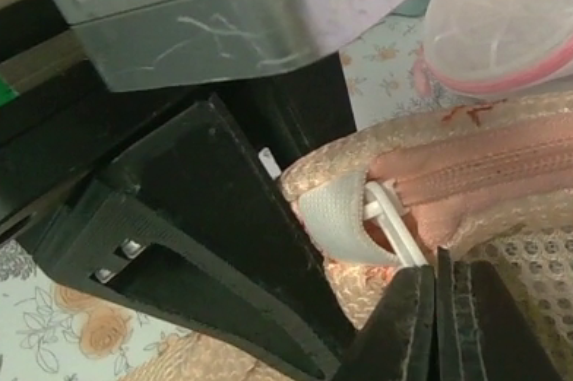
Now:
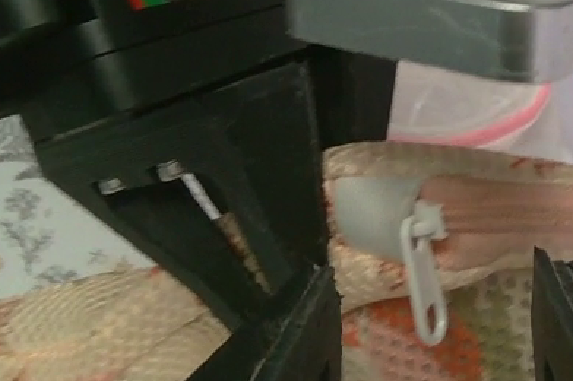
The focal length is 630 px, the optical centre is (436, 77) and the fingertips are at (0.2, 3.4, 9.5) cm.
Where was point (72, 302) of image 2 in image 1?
[156, 376]
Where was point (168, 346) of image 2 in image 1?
out of view
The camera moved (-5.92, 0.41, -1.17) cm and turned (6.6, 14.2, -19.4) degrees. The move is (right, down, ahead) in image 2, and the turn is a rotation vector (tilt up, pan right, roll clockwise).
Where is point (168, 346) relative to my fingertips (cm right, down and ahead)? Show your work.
In image 1: out of view, so can't triangulate
Depth by eye ≈ 15.8 cm
Right of the camera = (x - centre x) · depth / focal length = (168 - 436) · 15.8 / 630 = -6.7 cm
Down from the camera = (y - centre y) · depth / focal length = (346 - 77) · 15.8 / 630 = 6.7 cm
Offset = (right, down, depth) - fingertips = (-6.7, 6.7, 15.8) - (0.2, 3.4, 9.5) = (-6.9, 3.3, 6.3) cm
Between the fingers? no
